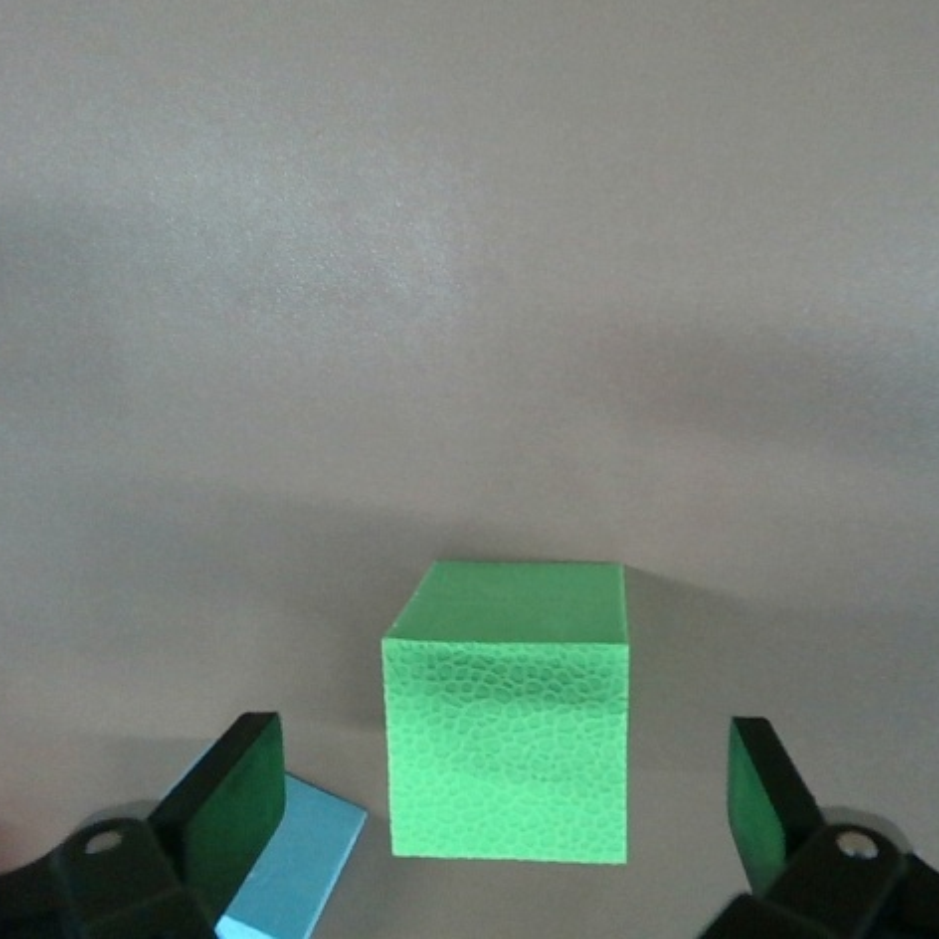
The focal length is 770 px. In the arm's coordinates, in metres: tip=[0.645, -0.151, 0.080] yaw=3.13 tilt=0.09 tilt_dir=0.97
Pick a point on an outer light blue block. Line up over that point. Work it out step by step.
Outer light blue block: pixel (279, 904)
Going straight down, the gripper lands at: (516, 708)
Offset right in the picture ≈ -0.071 m
Offset up in the picture ≈ -0.070 m
Picture right, in the arm's axes = (cos(yaw), sin(yaw)) = (cos(3.13), sin(3.13)) = (-1.000, 0.012)
Picture up, in the arm's axes = (-sin(yaw), cos(yaw)) = (-0.012, -1.000)
Move = offset right × picture right + offset up × picture up = -0.071 × (-1.000, 0.012) + (-0.070) × (-0.012, -1.000) = (0.072, 0.069) m
Target = tip + move = (0.645, -0.151) + (0.072, 0.069) = (0.717, -0.082) m
Length of the move = √(0.072² + 0.069²) = 0.100 m
Lined up to begin with (within 0.02 m)? 0.100 ≥ 0.02, so no
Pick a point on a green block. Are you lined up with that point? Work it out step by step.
Green block: pixel (504, 655)
Going straight down, the gripper lands at: (516, 708)
Offset right in the picture ≈ -0.002 m
Offset up in the picture ≈ 0.013 m
Picture right, in the arm's axes = (cos(yaw), sin(yaw)) = (cos(3.13), sin(3.13)) = (-1.000, 0.012)
Picture up, in the arm's axes = (-sin(yaw), cos(yaw)) = (-0.012, -1.000)
Move = offset right × picture right + offset up × picture up = -0.002 × (-1.000, 0.012) + 0.013 × (-0.012, -1.000) = (0.002, -0.013) m
Target = tip + move = (0.645, -0.151) + (0.002, -0.013) = (0.647, -0.164) m
Length of the move = √(0.002² + (-0.013)²) = 0.013 m
Lined up (within 0.02 m)? 0.013 < 0.02, so yes
